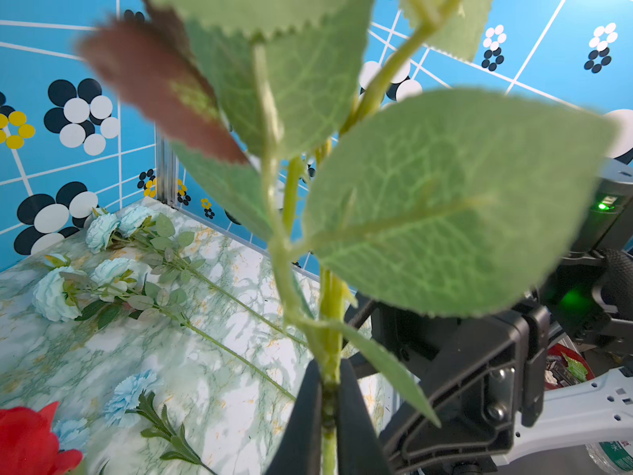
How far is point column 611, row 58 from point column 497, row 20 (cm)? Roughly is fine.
around 18cm
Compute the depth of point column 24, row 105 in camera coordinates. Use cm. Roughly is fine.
around 40cm
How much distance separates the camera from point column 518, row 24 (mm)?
around 390mm
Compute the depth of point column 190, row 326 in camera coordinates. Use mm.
around 497mm
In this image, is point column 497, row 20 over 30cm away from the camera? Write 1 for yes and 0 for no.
1
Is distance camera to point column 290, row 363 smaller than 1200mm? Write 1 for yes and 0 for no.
1
